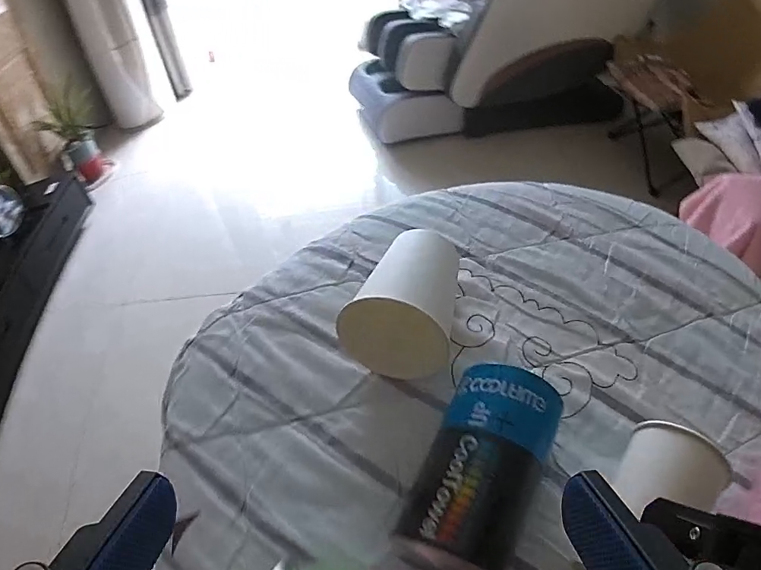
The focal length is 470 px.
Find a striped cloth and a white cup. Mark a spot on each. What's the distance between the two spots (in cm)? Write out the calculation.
Striped cloth: pixel (293, 451), depth: about 29.2 cm
White cup: pixel (395, 329), depth: about 28.2 cm
Offset in the image plane: about 10.1 cm
Depth offset = 29.2 - 28.2 = 1.0 cm
Total distance = sqrt(offset in the image plane^2 + depth offset^2) = sqrt(10.1^2 + 1.0^2) = 10.1 cm
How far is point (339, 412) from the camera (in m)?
0.30
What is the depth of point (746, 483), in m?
0.23
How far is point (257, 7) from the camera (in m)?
2.27
